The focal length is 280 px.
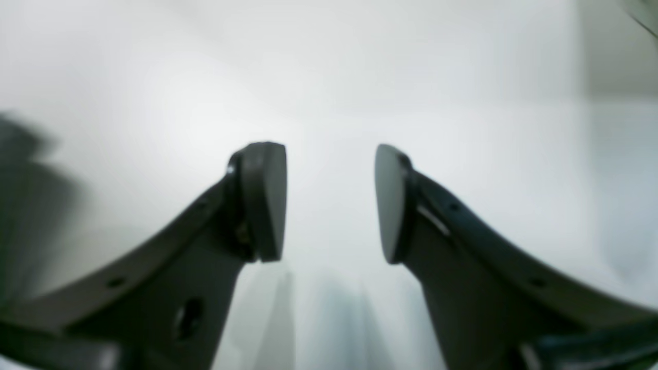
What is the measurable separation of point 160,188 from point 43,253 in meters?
0.064

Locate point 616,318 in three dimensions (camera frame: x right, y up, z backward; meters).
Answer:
(0.045, -0.021, -0.043)

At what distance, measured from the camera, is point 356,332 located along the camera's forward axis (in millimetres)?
151

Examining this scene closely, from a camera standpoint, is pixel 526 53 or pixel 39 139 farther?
pixel 526 53

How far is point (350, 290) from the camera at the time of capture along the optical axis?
158mm

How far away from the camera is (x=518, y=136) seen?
216 mm

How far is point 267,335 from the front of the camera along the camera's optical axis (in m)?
0.144

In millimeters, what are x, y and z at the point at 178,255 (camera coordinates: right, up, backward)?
(-34, -16, -63)

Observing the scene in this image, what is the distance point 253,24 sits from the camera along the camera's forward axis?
0.722 feet

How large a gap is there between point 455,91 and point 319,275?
17.5cm

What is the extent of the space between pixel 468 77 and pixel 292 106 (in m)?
0.147

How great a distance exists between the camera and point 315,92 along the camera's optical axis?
0.671 feet

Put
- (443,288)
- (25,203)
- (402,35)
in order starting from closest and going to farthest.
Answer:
(443,288) → (25,203) → (402,35)

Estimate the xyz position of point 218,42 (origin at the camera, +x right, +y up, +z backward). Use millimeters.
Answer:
(-83, 107, -210)

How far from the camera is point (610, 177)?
215mm

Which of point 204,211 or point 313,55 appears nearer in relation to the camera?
point 204,211

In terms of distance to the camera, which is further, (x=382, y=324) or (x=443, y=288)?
(x=382, y=324)

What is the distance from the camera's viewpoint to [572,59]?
0.848ft

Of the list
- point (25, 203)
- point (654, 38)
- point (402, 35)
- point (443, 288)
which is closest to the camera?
point (443, 288)

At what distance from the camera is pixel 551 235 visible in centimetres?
18.9

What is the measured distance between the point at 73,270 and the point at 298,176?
0.127 m

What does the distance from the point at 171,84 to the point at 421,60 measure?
0.623 ft

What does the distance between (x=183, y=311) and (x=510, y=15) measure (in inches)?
13.65
